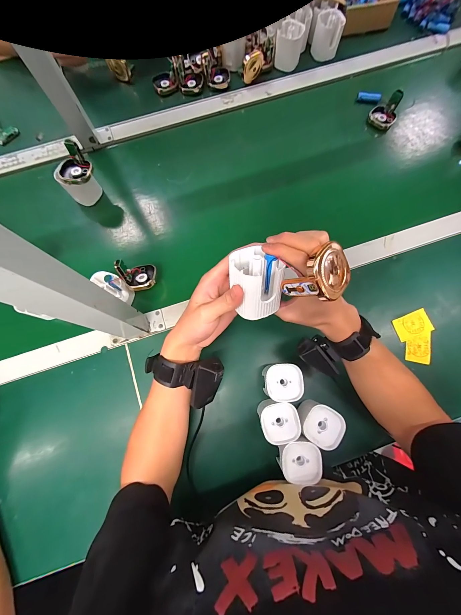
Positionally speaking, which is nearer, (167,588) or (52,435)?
(167,588)

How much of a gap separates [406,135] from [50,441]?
96.1 centimetres

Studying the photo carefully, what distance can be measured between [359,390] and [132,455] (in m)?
0.328

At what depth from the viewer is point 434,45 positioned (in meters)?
0.642

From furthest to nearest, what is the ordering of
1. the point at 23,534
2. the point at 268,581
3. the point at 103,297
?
the point at 23,534 > the point at 103,297 > the point at 268,581

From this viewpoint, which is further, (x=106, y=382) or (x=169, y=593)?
(x=106, y=382)

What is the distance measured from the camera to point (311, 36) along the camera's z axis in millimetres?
607

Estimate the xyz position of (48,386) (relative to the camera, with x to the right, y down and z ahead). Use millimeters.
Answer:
(-315, 137, 442)

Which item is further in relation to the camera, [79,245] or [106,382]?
[79,245]

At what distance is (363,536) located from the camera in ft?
0.733

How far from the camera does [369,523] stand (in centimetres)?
23.7

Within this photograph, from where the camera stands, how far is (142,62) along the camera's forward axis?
1.965ft

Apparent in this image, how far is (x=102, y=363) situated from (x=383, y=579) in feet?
1.451

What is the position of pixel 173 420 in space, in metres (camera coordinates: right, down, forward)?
(-0.076, 0.150, 0.339)

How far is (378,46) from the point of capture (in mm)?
654

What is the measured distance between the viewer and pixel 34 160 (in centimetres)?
56.8

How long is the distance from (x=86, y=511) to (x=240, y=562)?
32.6cm

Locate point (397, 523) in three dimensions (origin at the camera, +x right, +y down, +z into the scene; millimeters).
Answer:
(148, 192, 227)

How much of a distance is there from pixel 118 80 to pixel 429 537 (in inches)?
37.23

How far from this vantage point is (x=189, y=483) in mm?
399

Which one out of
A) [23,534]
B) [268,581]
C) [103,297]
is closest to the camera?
[268,581]

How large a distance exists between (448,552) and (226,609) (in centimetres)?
16.8

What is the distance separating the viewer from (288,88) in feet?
2.006
